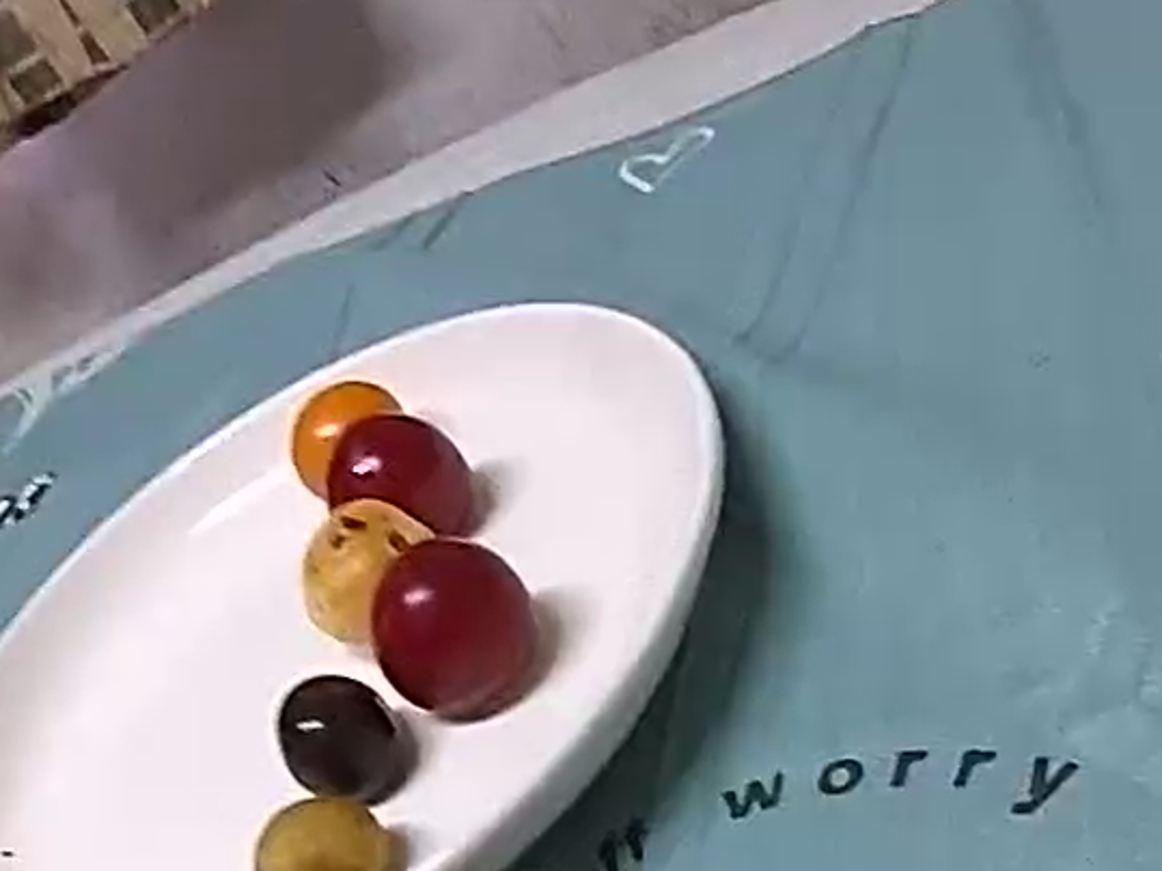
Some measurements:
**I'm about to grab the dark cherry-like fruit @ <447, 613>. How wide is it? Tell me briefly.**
Looks like 3.8cm.

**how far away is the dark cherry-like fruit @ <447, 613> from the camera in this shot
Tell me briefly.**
It's about 30.0cm away.

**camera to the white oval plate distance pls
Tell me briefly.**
38.4cm from the camera.

